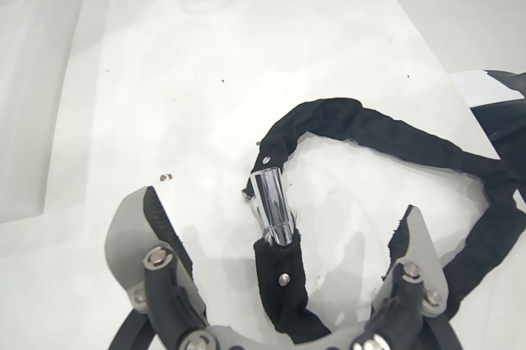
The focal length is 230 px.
Query: open gripper how much for the chrome cylinder in meters? Number only.
Result: 0.018
